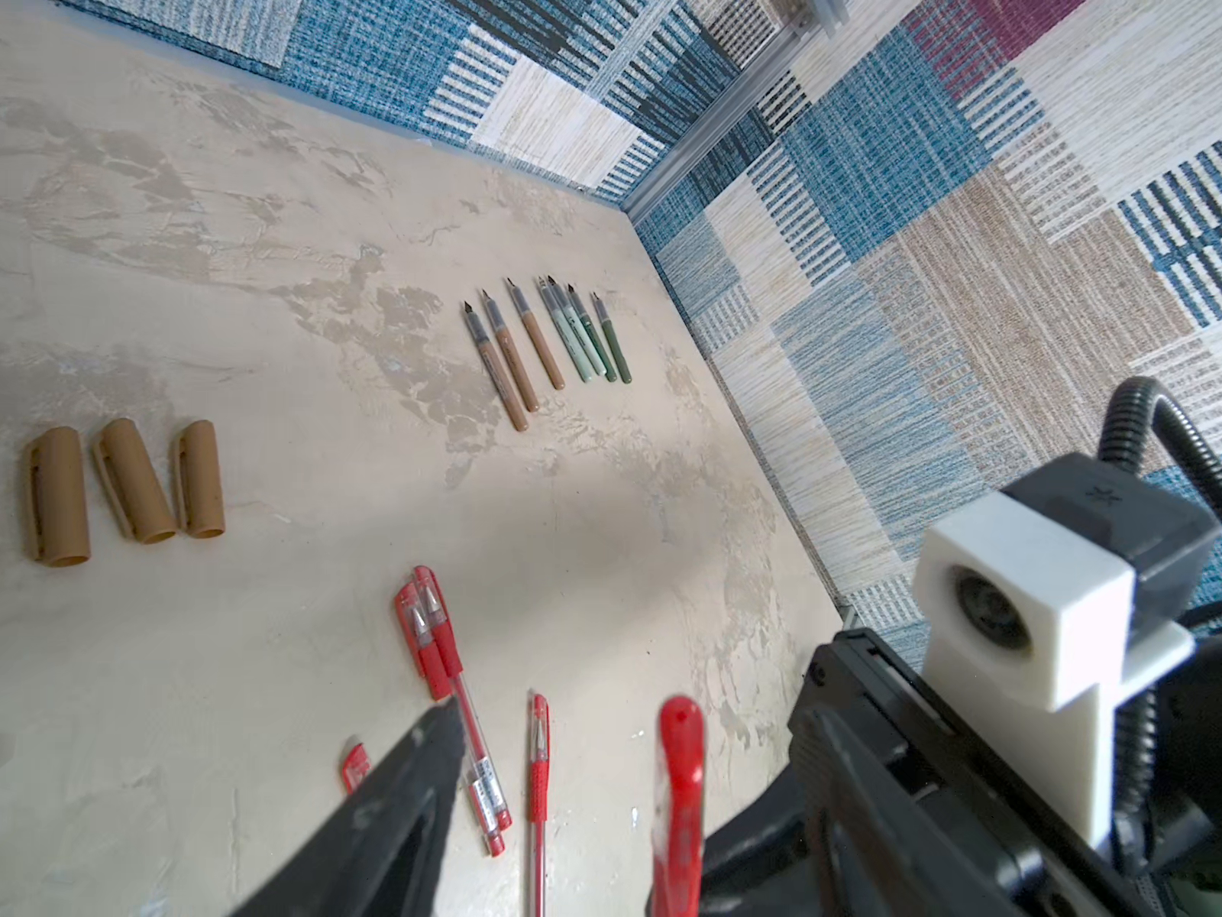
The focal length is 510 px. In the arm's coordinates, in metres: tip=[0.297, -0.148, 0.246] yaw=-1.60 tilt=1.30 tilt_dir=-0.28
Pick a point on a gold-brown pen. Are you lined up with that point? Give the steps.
Gold-brown pen: pixel (472, 319)
Where the gripper would land if lowered vertically: (253, 862)
Gap right in the picture ≈ 0.012 m
Gap up in the picture ≈ 0.366 m
Picture right, in the arm's axes = (cos(yaw), sin(yaw)) = (cos(-1.60), sin(-1.60)) = (-0.029, -1.000)
Picture up, in the arm's axes = (-sin(yaw), cos(yaw)) = (1.000, -0.029)
Move = gap right * picture right + gap up * picture up = 0.012 * (-0.029, -1.000) + 0.366 * (1.000, -0.029) = (0.366, -0.023) m
New position = tip + move = (0.297, -0.148) + (0.366, -0.023) = (0.663, -0.171) m
Distance to move = sqrt(0.366^2 + (-0.023)^2) = 0.367 m
Lined up (within 0.02 m)? 0.367 >= 0.02, so no
